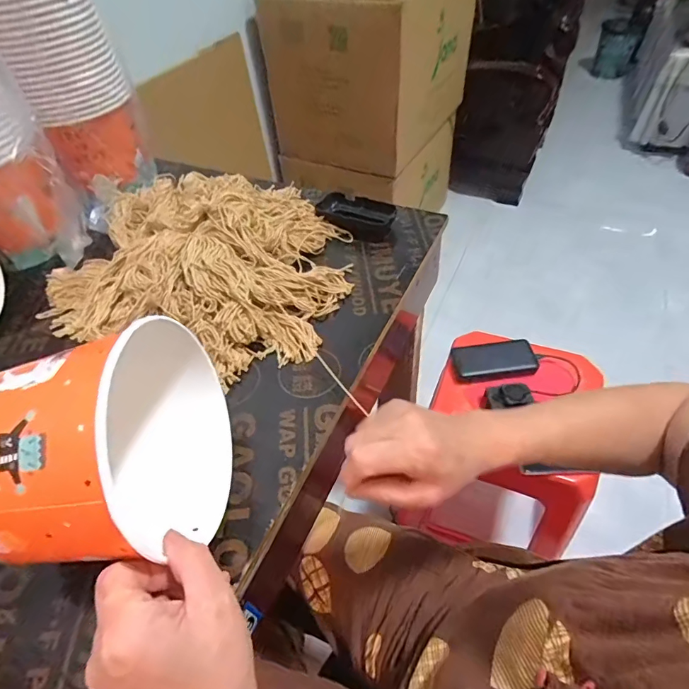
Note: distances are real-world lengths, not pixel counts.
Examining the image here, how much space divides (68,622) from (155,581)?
10.8 cm

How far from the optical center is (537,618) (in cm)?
27.7

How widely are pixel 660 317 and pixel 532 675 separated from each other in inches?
90.46

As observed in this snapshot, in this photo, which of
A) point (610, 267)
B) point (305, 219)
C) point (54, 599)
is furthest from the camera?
point (610, 267)

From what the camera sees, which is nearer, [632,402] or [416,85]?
[632,402]

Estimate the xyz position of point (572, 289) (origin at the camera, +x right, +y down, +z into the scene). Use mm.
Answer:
(1090, -262, 2003)

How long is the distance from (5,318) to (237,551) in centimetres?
41.9

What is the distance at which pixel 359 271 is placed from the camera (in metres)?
0.521

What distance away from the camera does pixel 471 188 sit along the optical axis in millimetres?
2288

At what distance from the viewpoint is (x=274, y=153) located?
1456 millimetres

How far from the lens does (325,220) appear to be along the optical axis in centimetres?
57.3

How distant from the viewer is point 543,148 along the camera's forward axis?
2304 mm

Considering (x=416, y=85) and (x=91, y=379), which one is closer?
(x=91, y=379)

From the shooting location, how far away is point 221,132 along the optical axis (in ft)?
4.666

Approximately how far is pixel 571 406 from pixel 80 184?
68.2 cm

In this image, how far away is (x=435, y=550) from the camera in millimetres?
494

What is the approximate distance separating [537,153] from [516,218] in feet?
1.876

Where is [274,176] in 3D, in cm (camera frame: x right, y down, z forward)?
(-25.5, -61.4, 153.1)

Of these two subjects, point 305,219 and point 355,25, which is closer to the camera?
point 305,219

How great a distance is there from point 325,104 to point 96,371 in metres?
1.237

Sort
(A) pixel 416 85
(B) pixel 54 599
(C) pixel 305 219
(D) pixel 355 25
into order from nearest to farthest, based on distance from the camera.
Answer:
(B) pixel 54 599
(C) pixel 305 219
(D) pixel 355 25
(A) pixel 416 85

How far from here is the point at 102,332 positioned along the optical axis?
0.454 meters

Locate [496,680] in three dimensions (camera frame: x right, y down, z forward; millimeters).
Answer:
(99, 219, 273)
